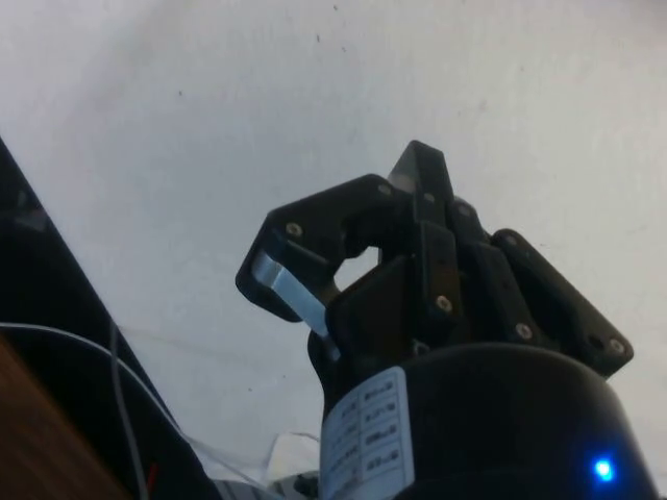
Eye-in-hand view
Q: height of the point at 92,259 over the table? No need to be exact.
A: 0.00 metres.
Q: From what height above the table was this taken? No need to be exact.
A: 0.41 metres.
